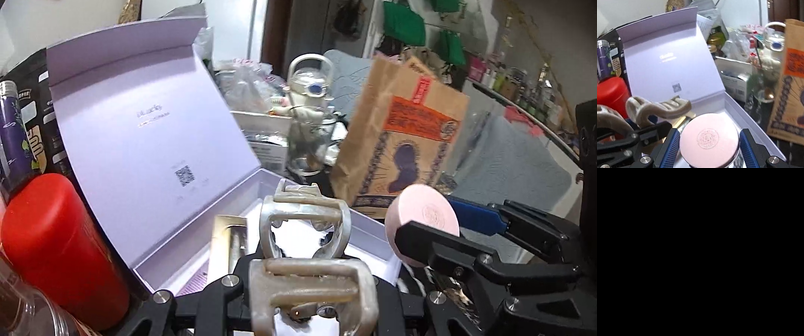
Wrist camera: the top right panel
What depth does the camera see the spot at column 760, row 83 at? about 40.8cm
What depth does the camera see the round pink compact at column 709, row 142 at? about 10.5cm
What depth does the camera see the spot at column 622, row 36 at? about 33.7cm
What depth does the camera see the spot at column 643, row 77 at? about 33.7cm
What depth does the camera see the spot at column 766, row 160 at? about 7.1cm
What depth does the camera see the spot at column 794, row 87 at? about 20.1cm
